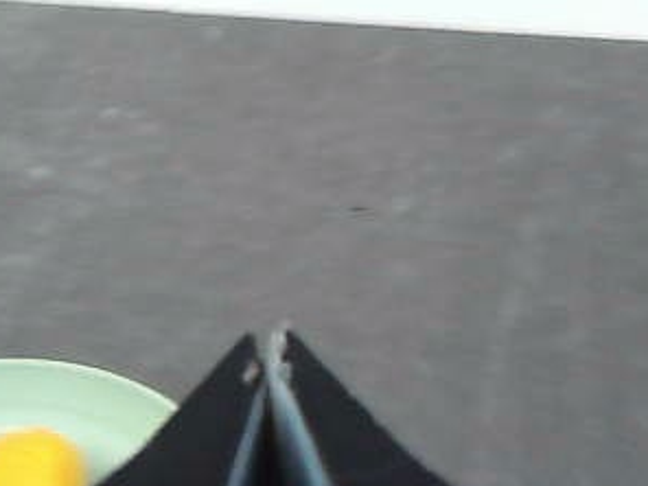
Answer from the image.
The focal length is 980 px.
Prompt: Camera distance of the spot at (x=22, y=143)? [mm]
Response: Approx. 591 mm.

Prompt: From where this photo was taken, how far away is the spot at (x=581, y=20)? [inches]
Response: Approx. 30 in.

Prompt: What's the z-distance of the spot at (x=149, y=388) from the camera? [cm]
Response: Approx. 42 cm.

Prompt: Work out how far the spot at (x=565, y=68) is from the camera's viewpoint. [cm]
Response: Approx. 71 cm.

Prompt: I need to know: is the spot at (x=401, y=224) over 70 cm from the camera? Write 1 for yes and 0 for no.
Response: 0

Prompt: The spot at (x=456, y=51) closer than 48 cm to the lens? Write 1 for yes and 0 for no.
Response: 0

